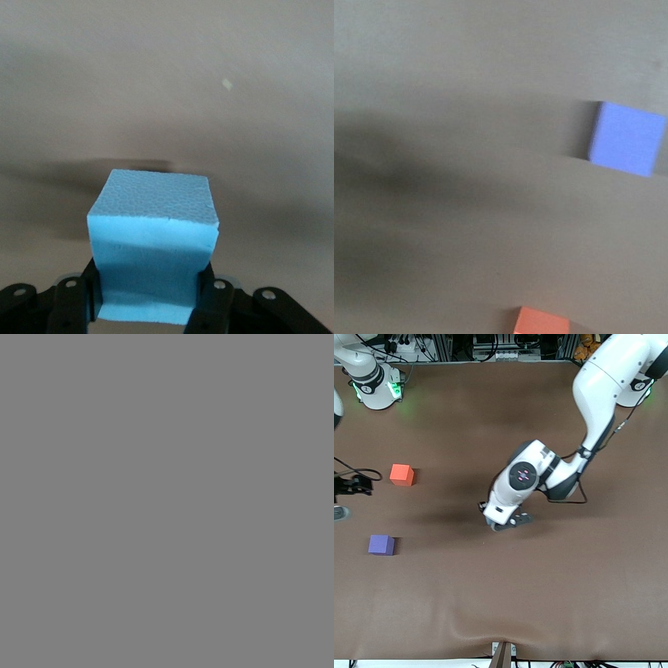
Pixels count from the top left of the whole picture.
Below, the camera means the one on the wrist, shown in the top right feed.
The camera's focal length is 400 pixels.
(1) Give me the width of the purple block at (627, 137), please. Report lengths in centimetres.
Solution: 6.7 centimetres
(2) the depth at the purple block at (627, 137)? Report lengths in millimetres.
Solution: 379 millimetres
